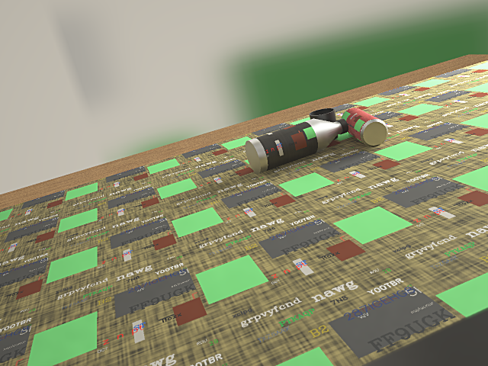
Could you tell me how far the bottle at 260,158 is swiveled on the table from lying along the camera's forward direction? 72 degrees
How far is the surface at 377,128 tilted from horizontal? 90 degrees
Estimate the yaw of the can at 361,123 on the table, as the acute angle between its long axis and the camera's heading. 0 degrees
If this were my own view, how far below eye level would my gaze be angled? 20 degrees
